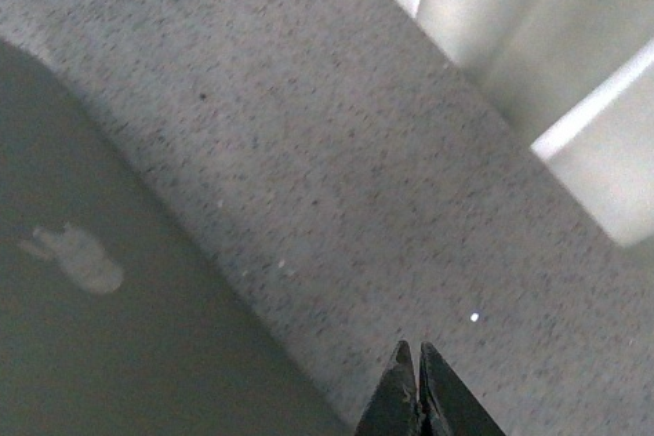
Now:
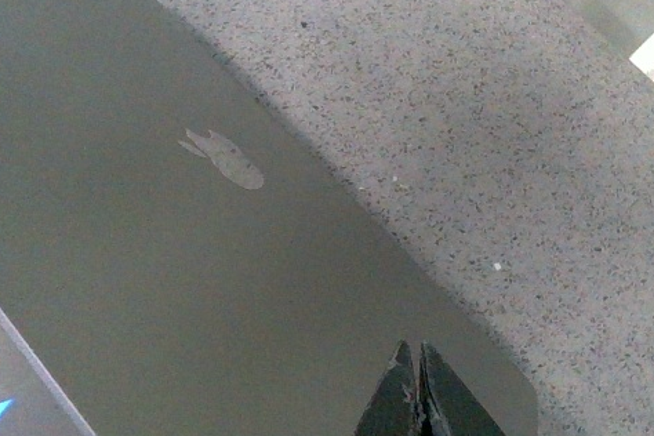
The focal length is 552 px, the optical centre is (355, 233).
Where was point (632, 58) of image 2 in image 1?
[532, 147]
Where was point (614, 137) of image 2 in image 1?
[508, 226]
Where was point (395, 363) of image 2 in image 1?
on the gripper
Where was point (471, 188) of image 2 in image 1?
[359, 276]
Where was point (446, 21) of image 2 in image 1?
[350, 100]
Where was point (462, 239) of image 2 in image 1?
[345, 330]
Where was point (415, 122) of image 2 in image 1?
[308, 204]
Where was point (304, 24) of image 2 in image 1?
[203, 95]
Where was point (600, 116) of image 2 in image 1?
[496, 205]
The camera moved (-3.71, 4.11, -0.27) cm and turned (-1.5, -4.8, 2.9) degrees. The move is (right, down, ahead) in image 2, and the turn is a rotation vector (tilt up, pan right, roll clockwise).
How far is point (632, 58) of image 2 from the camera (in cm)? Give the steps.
In image 1: (532, 147)
Lens distortion: small
With the camera's turn undone = (532, 147) rotated by (1.5, 4.8, -2.9) degrees = (580, 119)
Shift in y = 119 - 58 = 61 px
Pixels from centre = 119 - 233 = -114 px
Depth = (focal length * move down - pixels from centre * move ahead) / shift = (552 * 4.11 - (-114) * (-0.27)) / 61 = (2268.72 - 30.78) / 61 = 2237.94 / 61 = 36.7 cm
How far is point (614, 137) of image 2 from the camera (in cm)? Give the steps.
In image 1: (508, 226)
Lens distortion: small
With the camera's turn undone = (508, 226) rotated by (1.5, 4.8, -2.9) degrees = (558, 202)
Shift in y = 202 - 137 = 65 px
Pixels from centre = 202 - 233 = -31 px
Depth = (focal length * move down - pixels from centre * move ahead) / shift = (552 * 4.11 - (-31) * (-0.27)) / 65 = (2268.72 - 8.37) / 65 = 2260.35 / 65 = 34.8 cm
